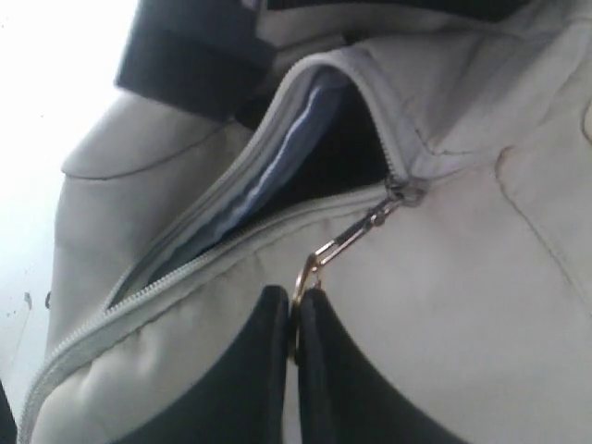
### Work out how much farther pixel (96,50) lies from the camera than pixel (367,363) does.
0.301 m

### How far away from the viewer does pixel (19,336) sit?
0.390 m

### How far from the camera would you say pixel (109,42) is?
0.378 m

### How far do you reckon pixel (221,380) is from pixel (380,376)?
0.027 m

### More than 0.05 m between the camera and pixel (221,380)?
yes

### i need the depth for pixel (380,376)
0.078 m

